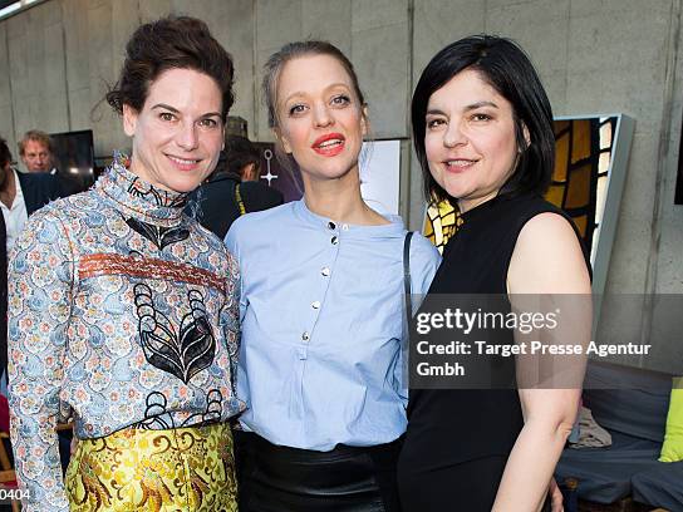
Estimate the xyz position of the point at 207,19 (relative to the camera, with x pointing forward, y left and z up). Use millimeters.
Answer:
(6132, 1396, 2471)

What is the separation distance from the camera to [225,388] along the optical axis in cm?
121

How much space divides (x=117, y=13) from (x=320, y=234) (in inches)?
285

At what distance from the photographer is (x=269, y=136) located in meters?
5.77

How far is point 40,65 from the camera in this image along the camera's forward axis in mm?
8870

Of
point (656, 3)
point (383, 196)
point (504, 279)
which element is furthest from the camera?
point (383, 196)

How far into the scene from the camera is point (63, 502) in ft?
3.55

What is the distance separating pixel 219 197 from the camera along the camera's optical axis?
2611mm

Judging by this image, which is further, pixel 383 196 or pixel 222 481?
pixel 383 196

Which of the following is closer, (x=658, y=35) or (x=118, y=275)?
(x=118, y=275)

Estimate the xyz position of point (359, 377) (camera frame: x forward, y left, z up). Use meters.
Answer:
(1.23, -0.04, -0.25)

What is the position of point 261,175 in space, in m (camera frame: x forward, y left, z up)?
(4.76, 0.65, 0.65)

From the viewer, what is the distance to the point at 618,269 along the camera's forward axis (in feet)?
11.6

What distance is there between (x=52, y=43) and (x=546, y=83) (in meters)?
7.66

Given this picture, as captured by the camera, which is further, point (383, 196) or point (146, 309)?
point (383, 196)

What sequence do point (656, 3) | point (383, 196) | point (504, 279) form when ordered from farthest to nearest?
1. point (383, 196)
2. point (656, 3)
3. point (504, 279)

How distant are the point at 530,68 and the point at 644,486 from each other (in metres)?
2.40

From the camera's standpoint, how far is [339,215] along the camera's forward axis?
1.38 meters

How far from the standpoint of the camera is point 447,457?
1.10 meters

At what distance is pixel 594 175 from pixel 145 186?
2767 mm

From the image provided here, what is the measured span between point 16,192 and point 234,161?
6.25 ft

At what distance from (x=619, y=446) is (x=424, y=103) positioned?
9.18ft

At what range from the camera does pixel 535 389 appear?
100cm
